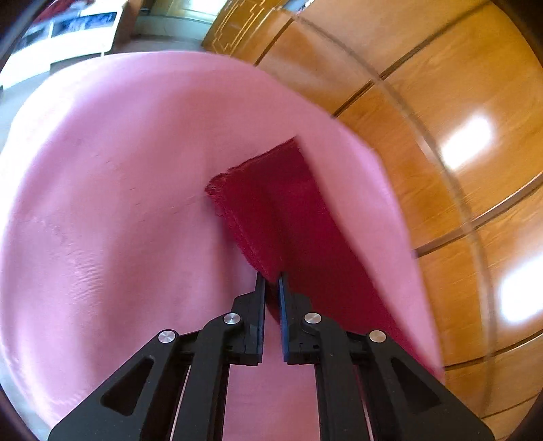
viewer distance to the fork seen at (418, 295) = Not visible
